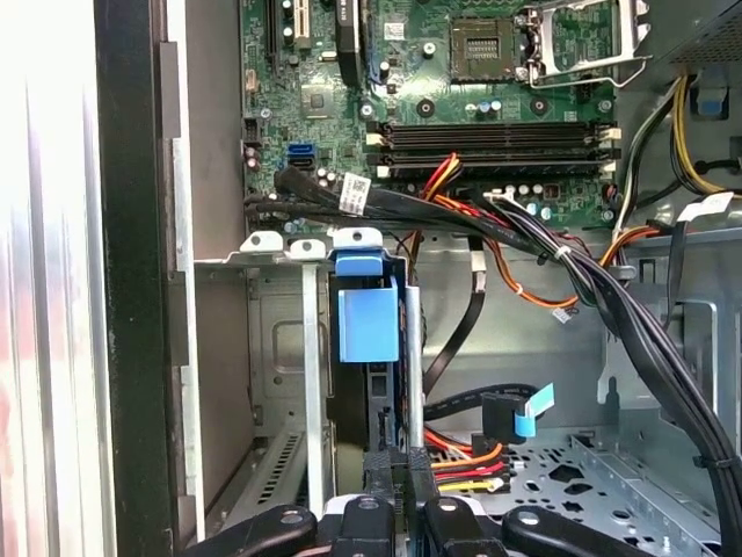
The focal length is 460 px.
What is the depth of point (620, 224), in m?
0.289
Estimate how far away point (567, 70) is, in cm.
29.0
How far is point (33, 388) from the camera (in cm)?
32.4
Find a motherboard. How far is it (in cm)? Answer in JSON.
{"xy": [426, 81], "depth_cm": 30.1}
